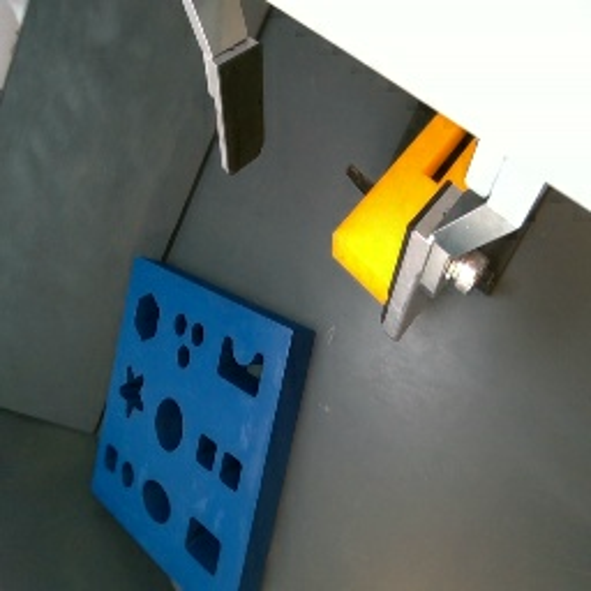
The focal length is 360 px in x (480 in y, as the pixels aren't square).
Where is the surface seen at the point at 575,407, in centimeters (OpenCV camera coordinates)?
(21.2, 6.1, 26.4)

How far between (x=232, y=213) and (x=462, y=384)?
0.281 metres

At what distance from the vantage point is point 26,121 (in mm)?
397

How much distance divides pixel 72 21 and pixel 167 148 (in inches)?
5.13

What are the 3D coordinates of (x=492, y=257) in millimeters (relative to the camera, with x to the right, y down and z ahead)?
(165, -25, 289)

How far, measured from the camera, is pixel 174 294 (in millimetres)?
400

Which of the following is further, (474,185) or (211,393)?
(211,393)

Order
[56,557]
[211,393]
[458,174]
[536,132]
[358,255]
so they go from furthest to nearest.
[56,557] > [211,393] > [458,174] > [358,255] > [536,132]

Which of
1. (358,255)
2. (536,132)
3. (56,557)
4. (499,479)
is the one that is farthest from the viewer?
(56,557)

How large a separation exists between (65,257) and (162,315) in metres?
0.151

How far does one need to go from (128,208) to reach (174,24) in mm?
169

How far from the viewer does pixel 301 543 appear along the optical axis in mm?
363

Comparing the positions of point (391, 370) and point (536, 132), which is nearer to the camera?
point (536, 132)

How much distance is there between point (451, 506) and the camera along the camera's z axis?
299 mm

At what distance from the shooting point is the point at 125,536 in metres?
0.453

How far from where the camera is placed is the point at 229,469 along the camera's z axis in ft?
1.216

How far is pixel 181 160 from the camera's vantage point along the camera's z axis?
0.441m

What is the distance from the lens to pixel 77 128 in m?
0.408

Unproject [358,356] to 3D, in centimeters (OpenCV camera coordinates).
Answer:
(6.7, 4.2, 34.6)

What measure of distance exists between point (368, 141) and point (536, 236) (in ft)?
0.520

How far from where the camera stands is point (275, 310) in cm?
39.4

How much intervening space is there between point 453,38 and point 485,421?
0.282m

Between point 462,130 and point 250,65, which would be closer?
point 250,65
